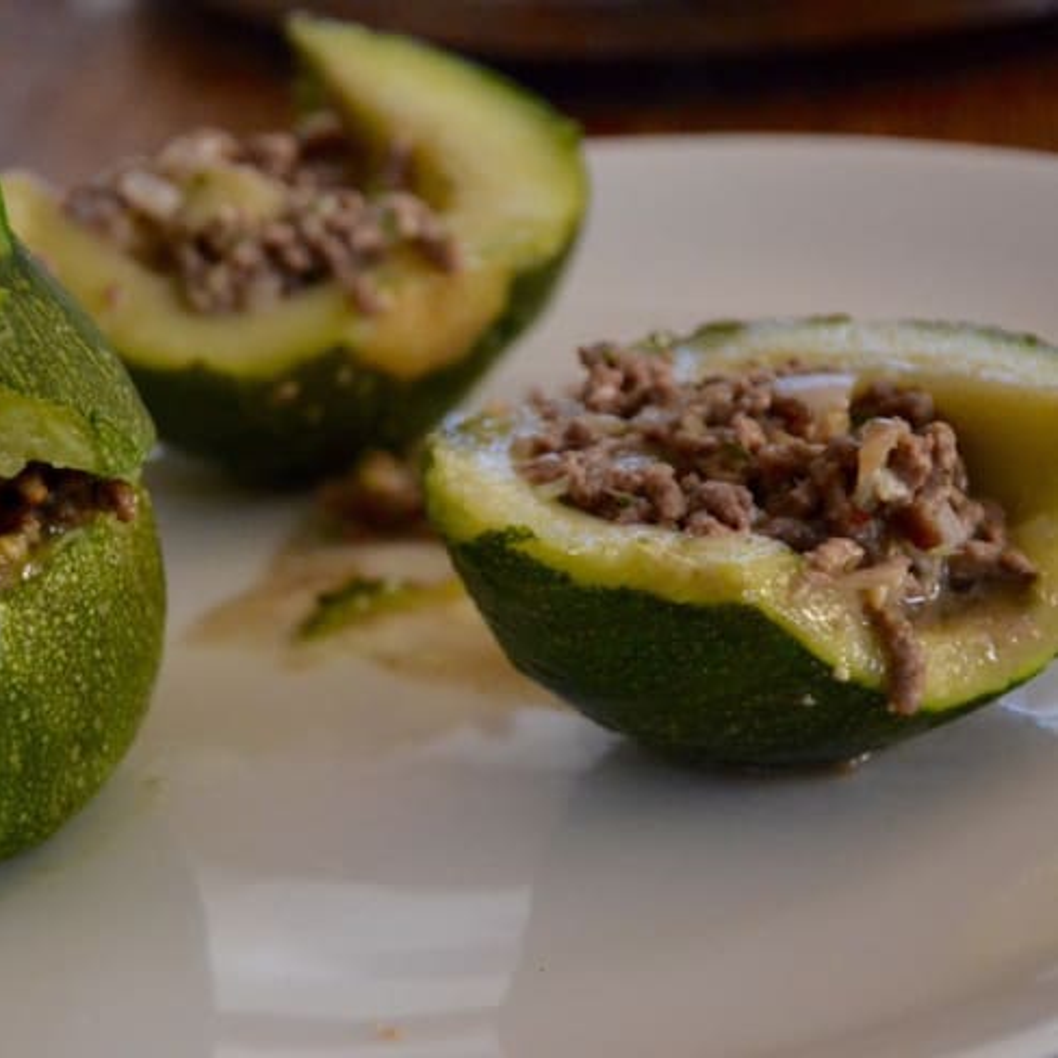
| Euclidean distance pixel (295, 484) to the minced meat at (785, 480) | 10.8 centimeters |
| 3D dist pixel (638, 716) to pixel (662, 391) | 4.4 centimeters |
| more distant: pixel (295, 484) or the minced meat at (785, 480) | pixel (295, 484) |
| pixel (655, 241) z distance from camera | 52.4 centimeters |
